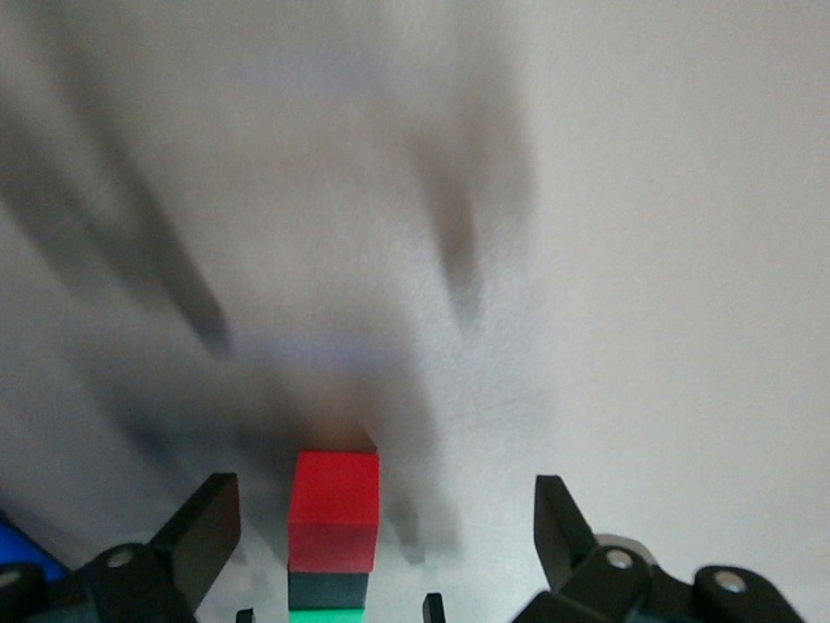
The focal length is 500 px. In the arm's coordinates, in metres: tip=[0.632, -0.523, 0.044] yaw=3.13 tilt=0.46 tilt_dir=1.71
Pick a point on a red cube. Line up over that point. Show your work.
Red cube: at (335, 496)
Spot straight below the gripper: (384, 407)
Offset right in the picture ≈ -0.020 m
Offset up in the picture ≈ -0.019 m
Picture right, in the arm's axes = (cos(yaw), sin(yaw)) = (cos(3.13), sin(3.13)) = (-1.000, 0.012)
Picture up, in the arm's axes = (-sin(yaw), cos(yaw)) = (-0.012, -1.000)
Move = offset right × picture right + offset up × picture up = -0.020 × (-1.000, 0.012) + (-0.019) × (-0.012, -1.000) = (0.020, 0.019) m
Target = tip + move = (0.632, -0.523) + (0.020, 0.019) = (0.652, -0.504) m
Distance to move = √(0.020² + 0.019²) = 0.028 m
Lined up to begin with (within 0.02 m)? 0.028 ≥ 0.02, so no
